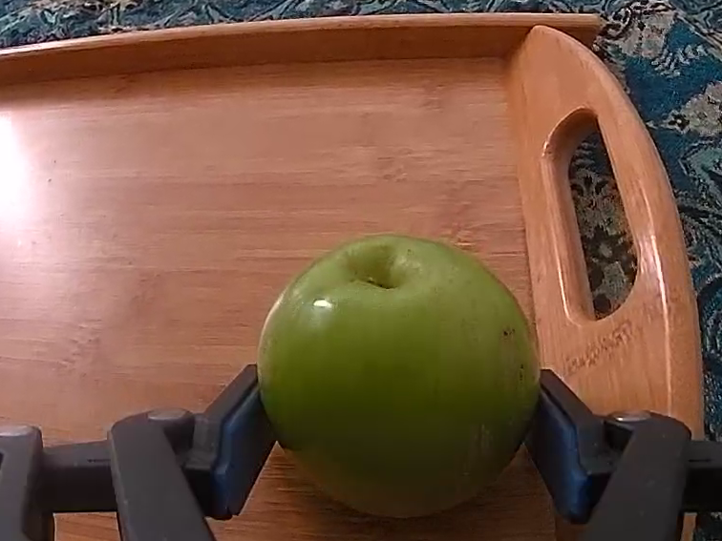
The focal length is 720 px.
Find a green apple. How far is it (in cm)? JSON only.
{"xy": [400, 364], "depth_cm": 10.8}
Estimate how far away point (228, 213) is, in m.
0.237
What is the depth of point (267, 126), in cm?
27.4
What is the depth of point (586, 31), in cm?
29.4
